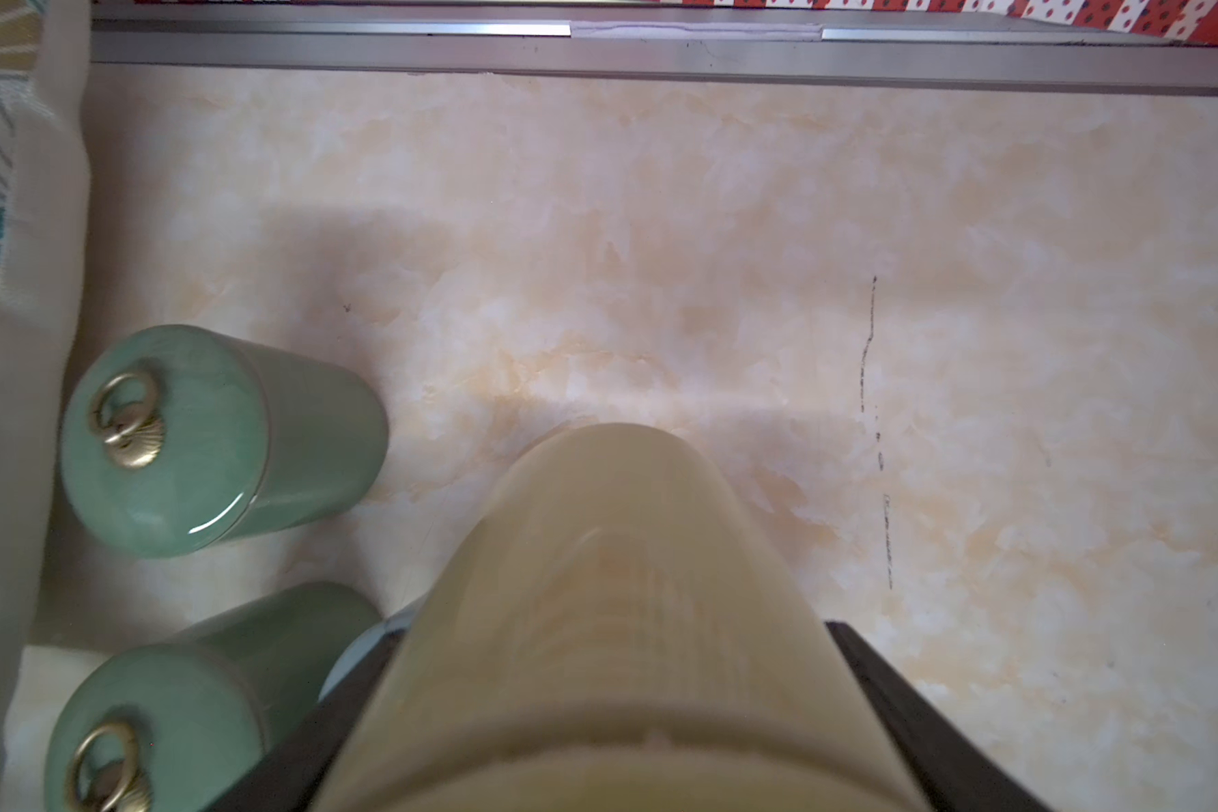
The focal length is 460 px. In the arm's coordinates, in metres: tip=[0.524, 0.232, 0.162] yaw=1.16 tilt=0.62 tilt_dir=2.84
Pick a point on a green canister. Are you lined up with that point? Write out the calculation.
Green canister: at (222, 436)
Spot straight below the gripper: (634, 557)
Offset right in the picture: about -0.142 m
Offset up in the picture: about 0.048 m
Picture right, in the arm's axes = (cos(yaw), sin(yaw)) = (cos(1.16), sin(1.16)) = (0.399, 0.917)
Picture up, in the arm's axes = (-sin(yaw), cos(yaw)) = (-0.917, 0.399)
Move = offset right * picture right + offset up * picture up = -0.142 * (0.399, 0.917) + 0.048 * (-0.917, 0.399) = (-0.101, -0.111) m
Target = tip + move = (0.524, 0.232) + (-0.101, -0.111) = (0.423, 0.121) m
Length of the move = sqrt((-0.101)^2 + (-0.111)^2) = 0.150 m
Lined up (within 0.02 m)? 0.150 >= 0.02, so no
